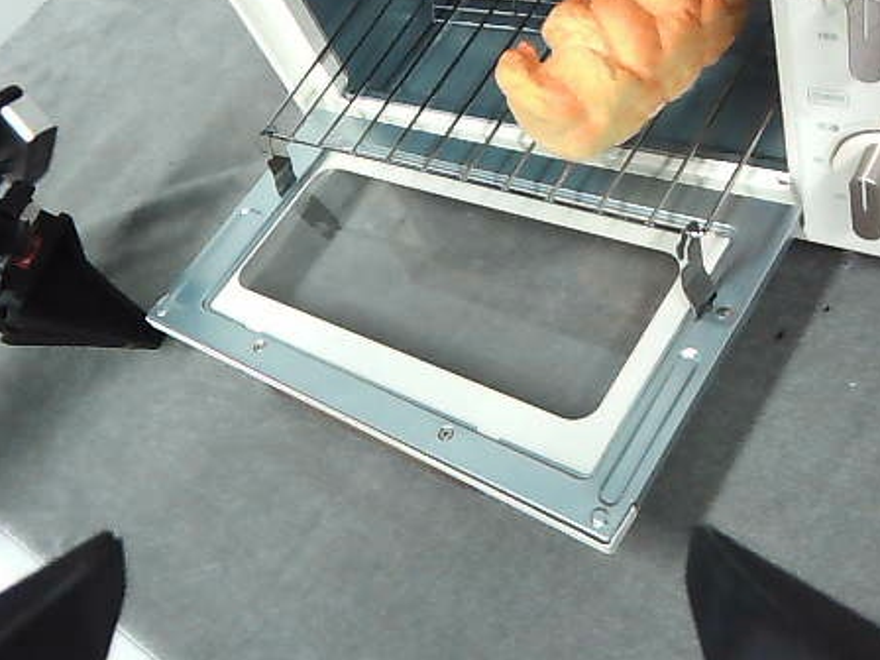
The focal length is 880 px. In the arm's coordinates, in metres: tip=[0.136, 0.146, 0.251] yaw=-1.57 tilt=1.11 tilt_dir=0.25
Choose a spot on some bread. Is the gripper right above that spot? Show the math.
Bread: pixel (625, 36)
Spot straight below the gripper: below the picture
Error right in the picture ≈ 0.041 m
Error up in the picture ≈ 0.251 m
Picture right, in the arm's axes = (cos(yaw), sin(yaw)) = (cos(-1.57), sin(-1.57)) = (0.001, -1.000)
Picture up, in the arm's axes = (-sin(yaw), cos(yaw)) = (1.000, 0.001)
Move = error right · picture right + error up · picture up = 0.041 · (0.001, -1.000) + 0.251 · (1.000, 0.001) = (0.251, -0.041) m
Target = tip + move = (0.136, 0.146) + (0.251, -0.041) = (0.387, 0.105) m
Distance to move = √(0.251² + (-0.041)²) = 0.254 m
Lined up (within 0.02 m)? 0.254 ≥ 0.02, so no
